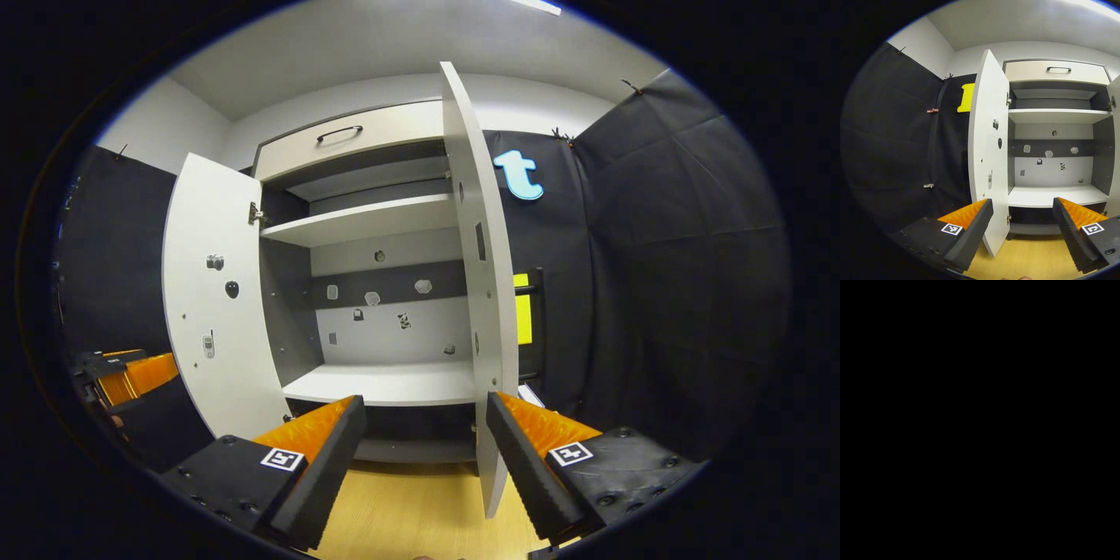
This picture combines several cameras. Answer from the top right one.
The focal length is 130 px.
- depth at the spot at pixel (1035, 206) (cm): 38
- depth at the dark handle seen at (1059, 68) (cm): 34
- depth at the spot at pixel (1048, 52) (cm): 79
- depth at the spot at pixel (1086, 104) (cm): 50
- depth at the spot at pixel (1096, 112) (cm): 30
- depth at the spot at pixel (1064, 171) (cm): 54
